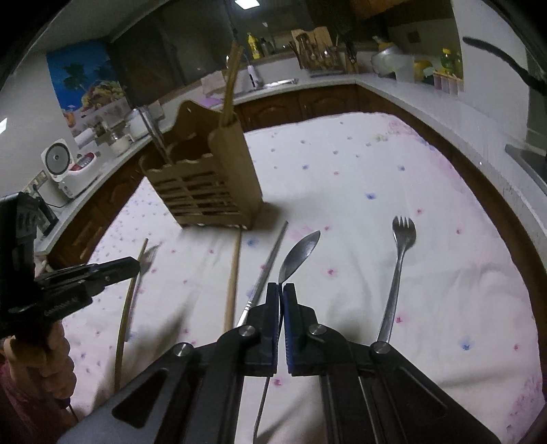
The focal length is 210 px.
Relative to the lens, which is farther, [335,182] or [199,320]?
[335,182]

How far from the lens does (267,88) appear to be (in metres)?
1.162

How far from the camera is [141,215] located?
421mm

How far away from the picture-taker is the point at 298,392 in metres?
0.136

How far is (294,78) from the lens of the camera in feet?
4.383

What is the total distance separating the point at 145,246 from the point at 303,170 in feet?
1.040

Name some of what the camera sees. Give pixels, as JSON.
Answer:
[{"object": "metal spoon", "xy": [301, 254]}]

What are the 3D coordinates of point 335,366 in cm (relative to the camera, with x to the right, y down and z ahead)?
(1.9, 4.4, 5.9)

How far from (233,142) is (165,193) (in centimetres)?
13.5

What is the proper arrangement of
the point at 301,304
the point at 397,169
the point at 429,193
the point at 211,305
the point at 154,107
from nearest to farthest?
the point at 301,304, the point at 211,305, the point at 429,193, the point at 397,169, the point at 154,107

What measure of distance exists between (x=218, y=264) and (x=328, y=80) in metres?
1.246

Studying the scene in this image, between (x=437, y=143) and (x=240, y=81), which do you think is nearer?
(x=437, y=143)

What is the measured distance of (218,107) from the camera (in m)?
1.122

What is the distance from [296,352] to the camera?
71mm

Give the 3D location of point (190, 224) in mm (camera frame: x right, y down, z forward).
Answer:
(-144, -17, 327)

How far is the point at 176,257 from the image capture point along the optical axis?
0.287 m

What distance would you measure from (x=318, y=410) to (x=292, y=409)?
0.067ft

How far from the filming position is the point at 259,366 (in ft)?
0.216
